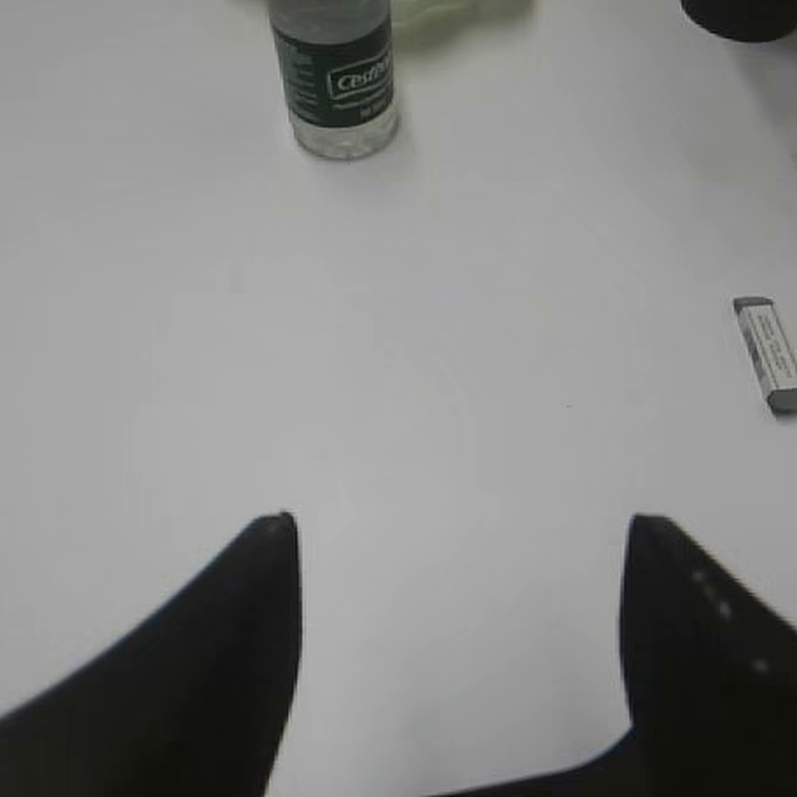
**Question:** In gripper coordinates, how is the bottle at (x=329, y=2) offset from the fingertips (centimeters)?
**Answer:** 5.5 cm to the left / 8.1 cm up / 31.8 cm forward

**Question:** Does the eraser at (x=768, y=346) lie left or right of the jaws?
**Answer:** Right

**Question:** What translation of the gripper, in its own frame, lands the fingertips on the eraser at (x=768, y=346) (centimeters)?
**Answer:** 14.5 cm to the right / 6.6 cm down / 27.0 cm forward

